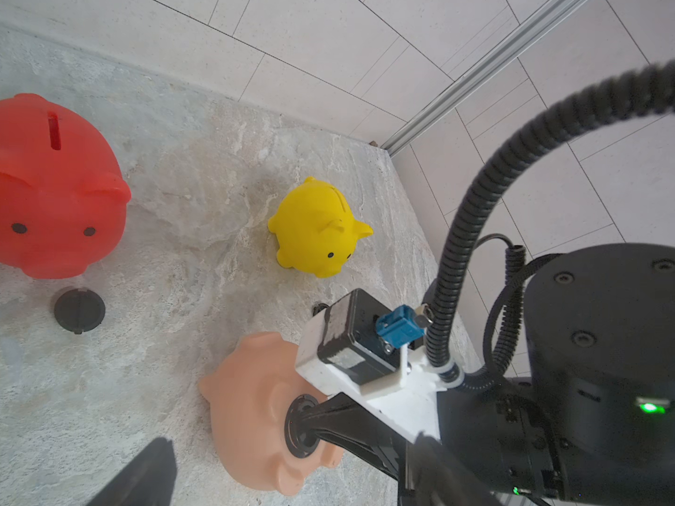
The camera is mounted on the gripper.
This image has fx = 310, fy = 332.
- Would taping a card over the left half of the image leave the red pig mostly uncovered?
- no
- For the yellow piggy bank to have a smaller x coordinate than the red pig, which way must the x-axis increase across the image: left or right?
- left
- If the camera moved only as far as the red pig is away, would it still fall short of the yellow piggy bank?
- yes
